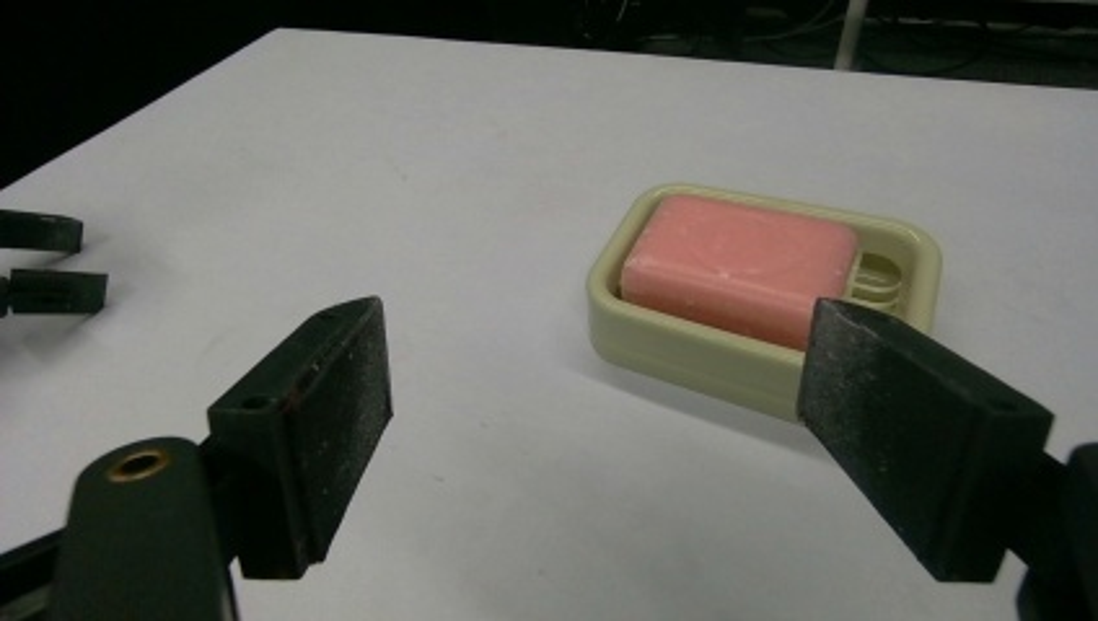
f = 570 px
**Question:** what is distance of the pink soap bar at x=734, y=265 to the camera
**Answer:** 20.3 centimeters

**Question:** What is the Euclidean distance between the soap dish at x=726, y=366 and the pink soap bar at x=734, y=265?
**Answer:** 3.7 centimeters

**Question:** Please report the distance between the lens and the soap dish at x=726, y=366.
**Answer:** 20.4 centimeters

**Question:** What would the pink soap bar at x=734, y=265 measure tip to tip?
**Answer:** 7.4 centimeters

